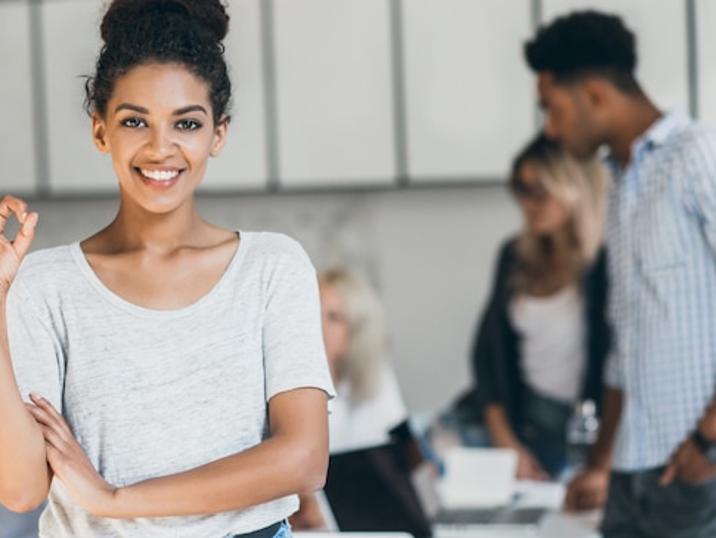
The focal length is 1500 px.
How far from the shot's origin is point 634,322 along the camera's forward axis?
2.59 meters

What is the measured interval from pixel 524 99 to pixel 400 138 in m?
0.49

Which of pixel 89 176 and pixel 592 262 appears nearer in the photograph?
pixel 592 262

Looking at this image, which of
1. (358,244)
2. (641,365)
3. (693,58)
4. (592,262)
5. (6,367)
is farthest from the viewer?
(358,244)

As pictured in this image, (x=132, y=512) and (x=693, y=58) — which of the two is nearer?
(x=132, y=512)

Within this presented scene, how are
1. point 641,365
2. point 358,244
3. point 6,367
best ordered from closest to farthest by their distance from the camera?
point 6,367, point 641,365, point 358,244

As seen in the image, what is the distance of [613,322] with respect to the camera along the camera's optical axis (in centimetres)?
271

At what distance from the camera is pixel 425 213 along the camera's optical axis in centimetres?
564

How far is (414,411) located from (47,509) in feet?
14.0

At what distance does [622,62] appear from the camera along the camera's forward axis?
268 cm

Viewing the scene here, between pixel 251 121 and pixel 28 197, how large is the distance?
109 centimetres

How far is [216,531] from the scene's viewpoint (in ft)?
4.75

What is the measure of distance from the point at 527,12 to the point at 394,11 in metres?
0.49

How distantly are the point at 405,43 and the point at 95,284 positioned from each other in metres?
3.95

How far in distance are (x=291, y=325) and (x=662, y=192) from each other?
1193 mm

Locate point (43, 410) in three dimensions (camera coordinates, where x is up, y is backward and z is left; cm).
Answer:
(-13, -141, 30)

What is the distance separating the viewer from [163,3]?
148 cm

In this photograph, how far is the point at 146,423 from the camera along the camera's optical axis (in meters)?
1.43

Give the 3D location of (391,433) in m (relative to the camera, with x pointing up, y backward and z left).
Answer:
(-0.32, -2.87, -0.07)

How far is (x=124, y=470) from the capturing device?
143 centimetres

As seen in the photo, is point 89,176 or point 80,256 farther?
point 89,176

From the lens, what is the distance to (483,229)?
5533 millimetres

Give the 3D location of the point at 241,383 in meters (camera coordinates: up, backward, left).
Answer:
(-0.11, -1.46, 0.11)
